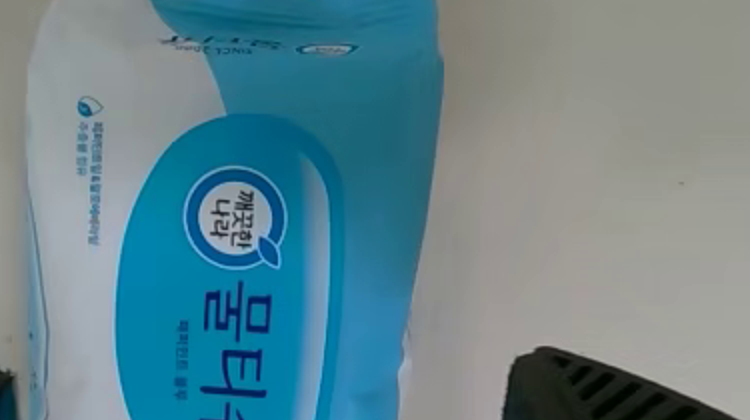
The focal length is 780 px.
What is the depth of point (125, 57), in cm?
14.9
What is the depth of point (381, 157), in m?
0.15
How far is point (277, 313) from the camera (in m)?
0.14
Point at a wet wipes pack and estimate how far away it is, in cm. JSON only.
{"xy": [233, 123], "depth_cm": 14.5}
